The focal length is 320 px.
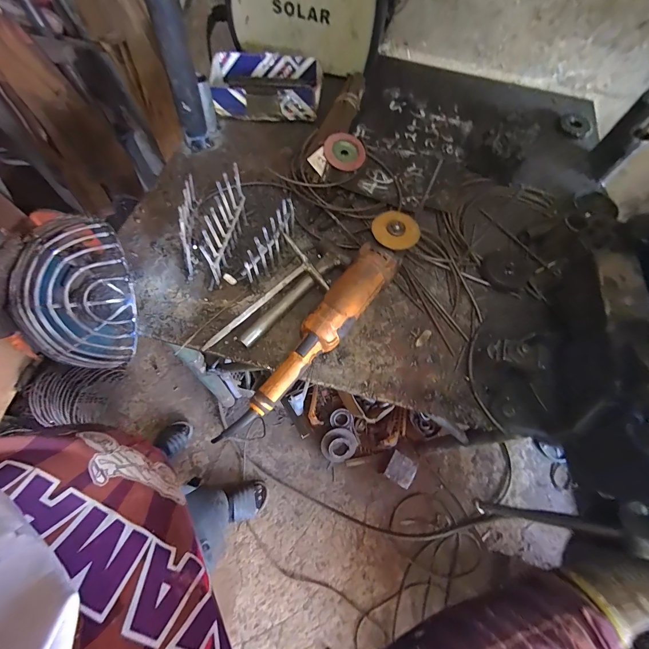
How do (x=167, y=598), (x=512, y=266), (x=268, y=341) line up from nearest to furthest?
(x=167, y=598)
(x=268, y=341)
(x=512, y=266)

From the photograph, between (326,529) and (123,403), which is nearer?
(326,529)

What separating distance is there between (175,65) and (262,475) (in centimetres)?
122.5

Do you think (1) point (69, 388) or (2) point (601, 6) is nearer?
(2) point (601, 6)

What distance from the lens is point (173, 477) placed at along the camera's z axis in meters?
0.380

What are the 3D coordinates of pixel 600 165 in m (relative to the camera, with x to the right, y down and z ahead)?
(0.601, -0.347, 0.701)

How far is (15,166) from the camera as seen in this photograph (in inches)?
47.26

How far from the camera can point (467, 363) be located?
51.8cm

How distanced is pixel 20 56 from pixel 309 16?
681 mm

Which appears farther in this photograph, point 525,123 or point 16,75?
point 16,75

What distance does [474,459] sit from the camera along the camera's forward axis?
4.263ft

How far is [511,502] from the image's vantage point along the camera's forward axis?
1260mm

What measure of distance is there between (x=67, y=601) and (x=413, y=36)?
4.102 feet

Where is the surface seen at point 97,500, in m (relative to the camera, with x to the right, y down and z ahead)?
(-0.202, 0.157, 0.286)

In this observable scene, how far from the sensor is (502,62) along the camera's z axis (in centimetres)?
87.4

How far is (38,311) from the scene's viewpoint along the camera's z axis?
0.407m

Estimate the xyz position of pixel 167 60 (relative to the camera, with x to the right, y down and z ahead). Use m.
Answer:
(-0.257, -0.432, 0.525)

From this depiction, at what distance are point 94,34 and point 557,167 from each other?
1.235 m

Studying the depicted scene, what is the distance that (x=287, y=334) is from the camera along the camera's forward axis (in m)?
0.513

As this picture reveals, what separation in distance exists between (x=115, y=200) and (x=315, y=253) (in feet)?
3.110

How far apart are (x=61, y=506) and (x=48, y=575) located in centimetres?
10.5

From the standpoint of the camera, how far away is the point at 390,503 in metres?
1.204

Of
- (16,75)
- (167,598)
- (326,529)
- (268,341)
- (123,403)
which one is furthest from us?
(123,403)
